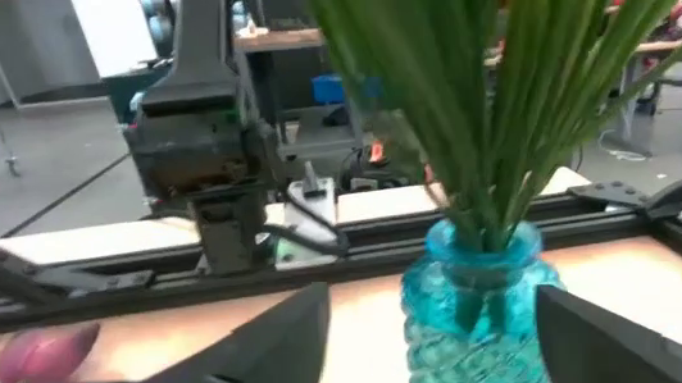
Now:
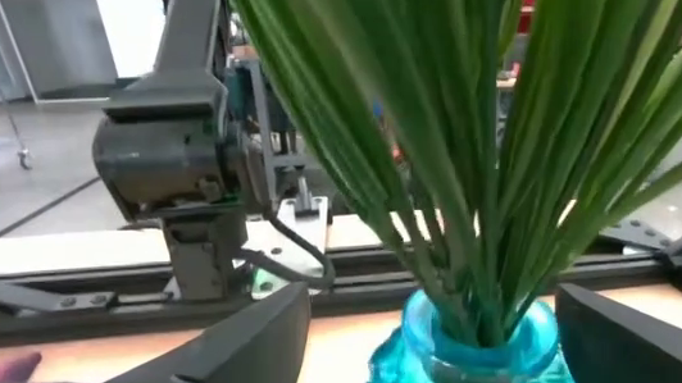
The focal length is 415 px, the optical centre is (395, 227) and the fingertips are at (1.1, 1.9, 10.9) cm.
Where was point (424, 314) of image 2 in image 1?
[440, 236]
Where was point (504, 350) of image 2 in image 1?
[503, 252]
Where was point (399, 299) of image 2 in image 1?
[406, 262]
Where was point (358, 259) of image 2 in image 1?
[367, 230]
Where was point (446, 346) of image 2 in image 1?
[459, 259]
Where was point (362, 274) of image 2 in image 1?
[372, 244]
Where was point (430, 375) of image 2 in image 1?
[448, 278]
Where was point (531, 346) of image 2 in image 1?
[521, 251]
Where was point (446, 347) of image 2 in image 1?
[459, 259]
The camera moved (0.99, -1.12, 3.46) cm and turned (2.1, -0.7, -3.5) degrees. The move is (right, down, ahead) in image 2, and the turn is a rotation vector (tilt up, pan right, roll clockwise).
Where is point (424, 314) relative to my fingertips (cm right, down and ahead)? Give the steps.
Match in image 1: (440, 236)
Lens distortion: small
Without the rotation = (440, 236) rotated by (-2.1, 0.7, 3.5) degrees = (444, 254)
Shift in y = 254 - 314 = -60 px
Pixels from centre = 254 - 227 = 27 px
Depth = (focal length · move down - pixels from centre · move ahead) / shift = (415 · (-1.12) - 27 · 3.46) / (-60) = (-464.8 - 93.42) / (-60) = -558.22 / (-60) = 9.3 cm
Right of the camera = (x - centre x) · depth / focal length = (424 - 395) · 9.3 / 415 = 0.6 cm
Down from the camera = (y - centre y) · depth / focal length = (314 - 227) · 9.3 / 415 = 1.9 cm
From the fingertips = (right, down, depth) - fingertips = (0.6, 1.9, 9.3) - (1.1, 1.9, 10.9) = (-0.5, 0.0, -1.6) cm
Would closing now pinch that exact spot? yes
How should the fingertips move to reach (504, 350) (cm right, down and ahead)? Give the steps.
Match in image 1: (503, 252)
Lens distortion: small
Without the rotation = (503, 252) rotated by (-2.1, 0.7, 3.5) degrees = (507, 274)
Shift in y = 274 - 350 = -76 px
Pixels from centre = 274 - 227 = 47 px
Depth = (focal length · move down - pixels from centre · move ahead) / shift = (415 · (-1.12) - 47 · 3.46) / (-76) = (-464.8 - 162.62) / (-76) = -627.42 / (-76) = 8.3 cm
Right of the camera = (x - centre x) · depth / focal length = (504 - 395) · 8.3 / 415 = 2.2 cm
Down from the camera = (y - centre y) · depth / focal length = (350 - 227) · 8.3 / 415 = 2.5 cm
From the fingertips = (right, down, depth) - fingertips = (2.2, 2.5, 8.3) - (1.1, 1.9, 10.9) = (1.1, 0.6, -2.6) cm
Would closing now pinch that exact spot? maybe
